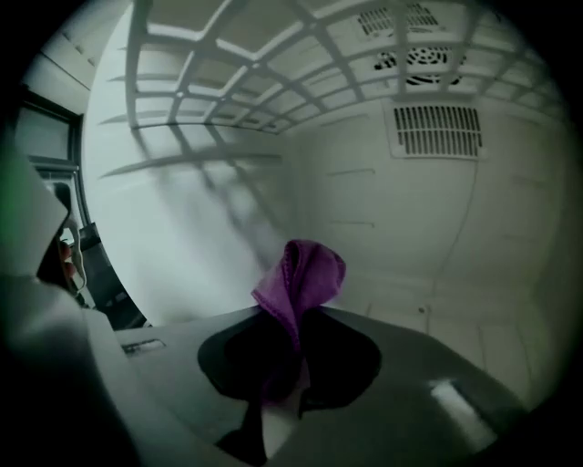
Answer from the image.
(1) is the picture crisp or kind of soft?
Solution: kind of soft and blurry
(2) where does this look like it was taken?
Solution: inside a fridge or freezer, it seems
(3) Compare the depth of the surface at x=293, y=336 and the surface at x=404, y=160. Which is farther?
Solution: surface at x=404, y=160
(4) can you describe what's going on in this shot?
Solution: a gripper with dark fingertips is holding a bunched-up purple cloth inside a pale, boxy compartment that looks like a fridge or freezer. there's a white grid rack overhead and a slotted vent on the back wall. a bit of the room outside shows on the left.
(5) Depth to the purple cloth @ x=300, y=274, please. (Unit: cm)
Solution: 9.6
